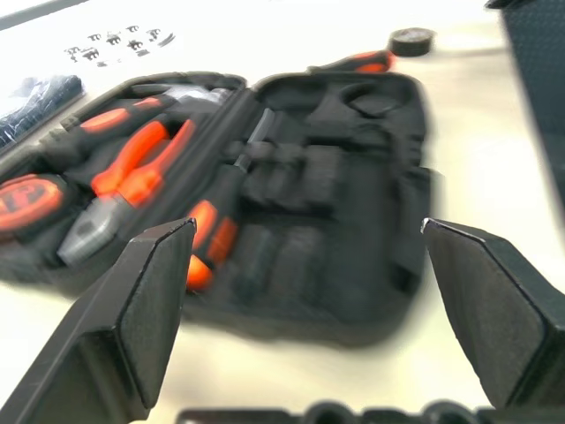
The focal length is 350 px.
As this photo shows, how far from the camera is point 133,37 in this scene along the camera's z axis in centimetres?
54.2

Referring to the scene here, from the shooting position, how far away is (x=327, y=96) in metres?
0.28

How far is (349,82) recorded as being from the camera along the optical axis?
299mm

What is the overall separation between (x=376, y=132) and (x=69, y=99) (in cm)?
34.4

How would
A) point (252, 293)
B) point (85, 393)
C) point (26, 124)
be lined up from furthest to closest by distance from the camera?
point (26, 124) > point (252, 293) > point (85, 393)

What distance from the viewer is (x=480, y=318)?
74 millimetres

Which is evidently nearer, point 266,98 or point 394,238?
point 394,238

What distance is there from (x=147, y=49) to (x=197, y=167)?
385 millimetres

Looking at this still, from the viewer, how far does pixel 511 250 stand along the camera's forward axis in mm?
73

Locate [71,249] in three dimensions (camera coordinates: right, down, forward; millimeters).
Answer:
(-111, 20, 182)

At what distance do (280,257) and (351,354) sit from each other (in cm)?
5.2

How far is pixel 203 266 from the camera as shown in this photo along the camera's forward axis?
168mm

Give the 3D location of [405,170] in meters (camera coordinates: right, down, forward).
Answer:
(0.070, -0.023, 0.197)

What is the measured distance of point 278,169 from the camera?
218 millimetres

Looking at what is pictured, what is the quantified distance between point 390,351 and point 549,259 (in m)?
0.09

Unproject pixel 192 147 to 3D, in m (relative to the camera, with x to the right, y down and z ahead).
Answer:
(-0.061, -0.044, 0.235)

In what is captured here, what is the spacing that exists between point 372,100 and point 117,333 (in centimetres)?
27.0

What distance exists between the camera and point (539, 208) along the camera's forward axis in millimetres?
190

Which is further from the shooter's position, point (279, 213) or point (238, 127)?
point (238, 127)

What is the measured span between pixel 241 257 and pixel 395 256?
0.236ft

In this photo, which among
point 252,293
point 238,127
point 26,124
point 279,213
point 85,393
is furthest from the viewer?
point 26,124

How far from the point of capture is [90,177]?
0.751ft

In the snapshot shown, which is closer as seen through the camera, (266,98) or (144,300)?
(144,300)
